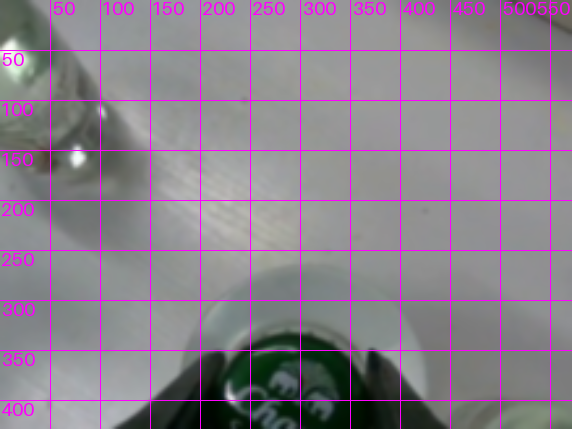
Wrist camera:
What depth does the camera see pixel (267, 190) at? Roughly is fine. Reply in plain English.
42 cm or so.

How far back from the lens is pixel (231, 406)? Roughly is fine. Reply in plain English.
The depth is 11 cm.

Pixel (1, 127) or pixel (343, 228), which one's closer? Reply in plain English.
Pixel (1, 127), it seems.

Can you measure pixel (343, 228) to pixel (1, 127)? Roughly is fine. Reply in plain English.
Approximately 18 cm.

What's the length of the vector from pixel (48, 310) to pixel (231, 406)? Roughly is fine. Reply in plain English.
Roughly 32 cm in a straight line.

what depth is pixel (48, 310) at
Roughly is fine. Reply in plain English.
41 cm, roughly.

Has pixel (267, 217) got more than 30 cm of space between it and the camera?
yes

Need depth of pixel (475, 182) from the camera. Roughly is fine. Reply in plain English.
41 cm.

